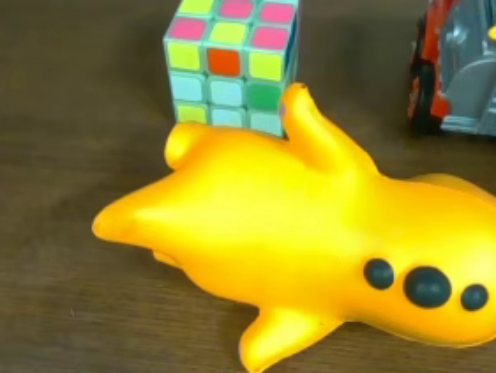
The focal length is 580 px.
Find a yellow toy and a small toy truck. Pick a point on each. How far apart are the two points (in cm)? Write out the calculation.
Yellow toy: at (315, 241), depth ≈ 18.8 cm
Small toy truck: at (491, 43), depth ≈ 22.8 cm
Difference in the image plane ≈ 10.6 cm
Depth difference = 22.8 - 18.8 = 4.0 cm
Straight-line distance = √(difference in the image plane² + depth difference²) = √(10.6² + 4.0²) = 11.3 cm
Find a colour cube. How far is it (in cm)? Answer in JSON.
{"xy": [233, 30], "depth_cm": 25.8}
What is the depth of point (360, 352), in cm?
21.9
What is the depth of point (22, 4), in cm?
37.2
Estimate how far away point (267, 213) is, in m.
0.191
